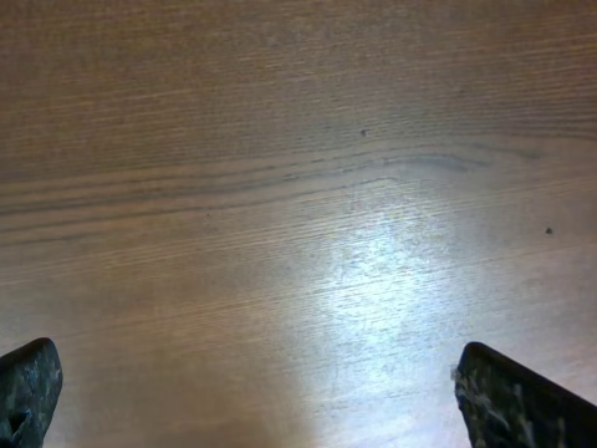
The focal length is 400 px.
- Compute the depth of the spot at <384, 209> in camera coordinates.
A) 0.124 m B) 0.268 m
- B)
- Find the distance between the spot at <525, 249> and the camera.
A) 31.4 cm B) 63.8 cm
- A)
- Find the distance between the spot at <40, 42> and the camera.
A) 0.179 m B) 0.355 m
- A)
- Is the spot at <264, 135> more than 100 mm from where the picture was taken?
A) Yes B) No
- A)
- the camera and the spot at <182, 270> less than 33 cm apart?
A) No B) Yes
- B)
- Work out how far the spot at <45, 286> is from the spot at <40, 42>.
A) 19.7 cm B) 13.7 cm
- B)
